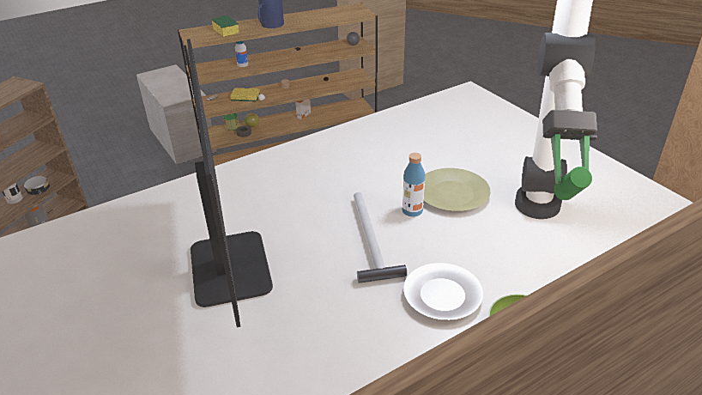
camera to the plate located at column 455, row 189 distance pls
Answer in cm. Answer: Roughly 161 cm
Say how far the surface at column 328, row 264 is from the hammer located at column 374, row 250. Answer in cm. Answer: Roughly 11 cm
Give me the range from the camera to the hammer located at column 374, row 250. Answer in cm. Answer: Roughly 139 cm
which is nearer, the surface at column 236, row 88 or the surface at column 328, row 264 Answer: The surface at column 328, row 264
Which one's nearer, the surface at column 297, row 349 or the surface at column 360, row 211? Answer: The surface at column 297, row 349
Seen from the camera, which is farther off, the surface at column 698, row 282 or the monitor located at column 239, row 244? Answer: The monitor located at column 239, row 244
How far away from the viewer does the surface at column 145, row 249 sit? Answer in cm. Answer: Roughly 145 cm
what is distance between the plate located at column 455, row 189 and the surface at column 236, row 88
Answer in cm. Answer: Roughly 129 cm
